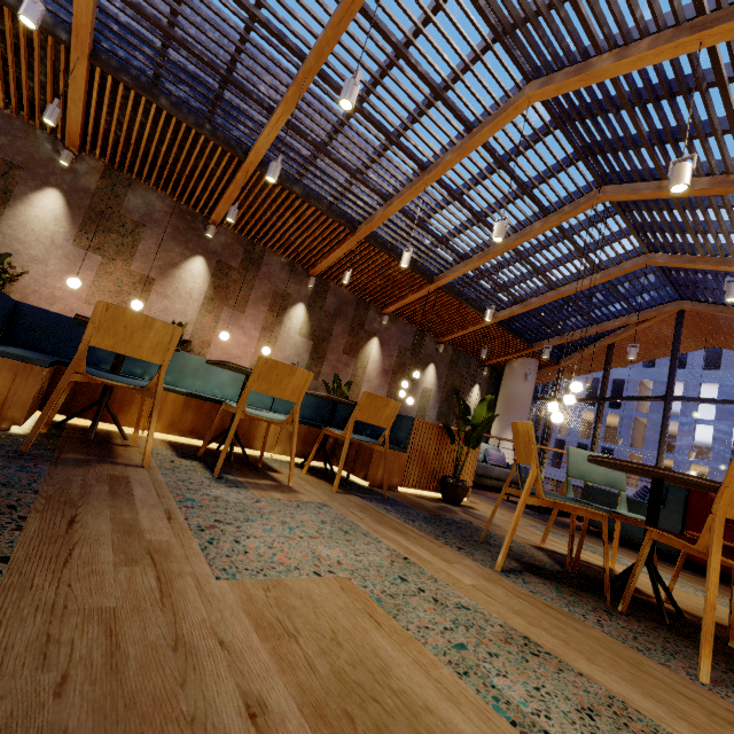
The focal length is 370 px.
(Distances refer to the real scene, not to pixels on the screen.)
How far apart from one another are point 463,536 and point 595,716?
169 centimetres

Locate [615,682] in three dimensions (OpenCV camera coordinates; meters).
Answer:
(0.79, 1.00, 1.17)

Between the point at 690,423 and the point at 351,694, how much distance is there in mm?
36779

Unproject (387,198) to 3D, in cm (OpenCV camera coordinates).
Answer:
(42, -354, 773)

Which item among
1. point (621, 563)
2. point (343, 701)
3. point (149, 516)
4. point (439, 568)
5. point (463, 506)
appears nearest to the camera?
point (343, 701)

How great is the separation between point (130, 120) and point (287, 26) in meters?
3.57

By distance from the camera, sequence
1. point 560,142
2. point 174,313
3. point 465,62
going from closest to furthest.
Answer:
point 465,62 < point 560,142 < point 174,313

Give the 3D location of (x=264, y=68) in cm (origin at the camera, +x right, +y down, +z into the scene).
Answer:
(-157, -457, 561)

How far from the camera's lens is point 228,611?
99cm

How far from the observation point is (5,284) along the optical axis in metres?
6.55

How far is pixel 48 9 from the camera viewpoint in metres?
5.14

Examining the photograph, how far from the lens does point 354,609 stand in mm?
1180

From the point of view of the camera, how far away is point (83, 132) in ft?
22.8

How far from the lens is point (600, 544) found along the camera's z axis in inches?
159

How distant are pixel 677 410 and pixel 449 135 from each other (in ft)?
135

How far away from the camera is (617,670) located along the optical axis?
1254 mm

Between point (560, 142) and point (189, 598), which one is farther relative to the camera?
point (560, 142)

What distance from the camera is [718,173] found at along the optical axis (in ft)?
18.5

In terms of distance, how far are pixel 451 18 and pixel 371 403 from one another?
211 inches

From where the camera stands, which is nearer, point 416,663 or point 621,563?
point 416,663

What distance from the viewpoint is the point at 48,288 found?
22.6 feet

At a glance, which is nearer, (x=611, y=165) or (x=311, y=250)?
(x=611, y=165)

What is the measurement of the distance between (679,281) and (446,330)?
6.28 m
